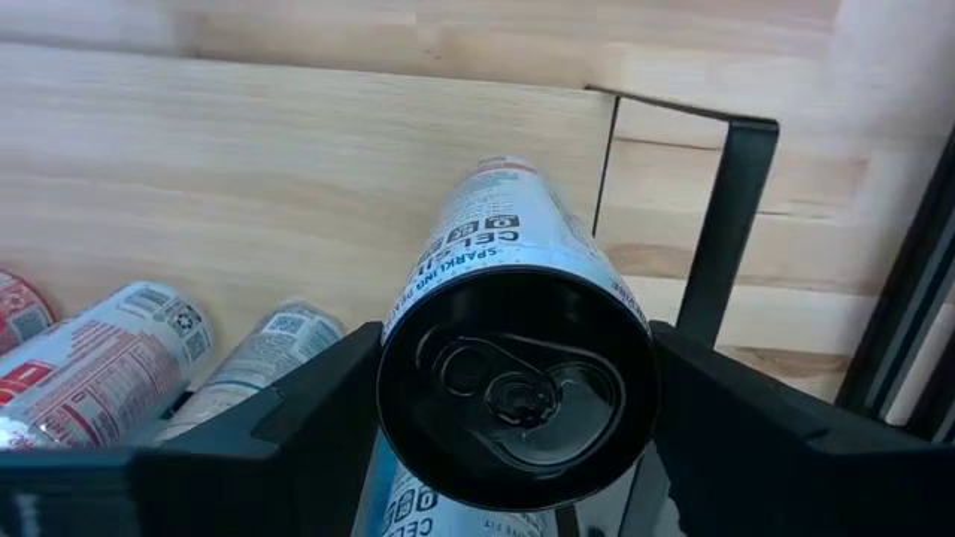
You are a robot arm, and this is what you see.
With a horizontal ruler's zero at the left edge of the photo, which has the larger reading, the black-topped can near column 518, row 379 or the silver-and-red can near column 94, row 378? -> the black-topped can
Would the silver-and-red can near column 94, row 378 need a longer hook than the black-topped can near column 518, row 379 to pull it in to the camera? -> yes
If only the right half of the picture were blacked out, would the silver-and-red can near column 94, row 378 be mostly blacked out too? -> no
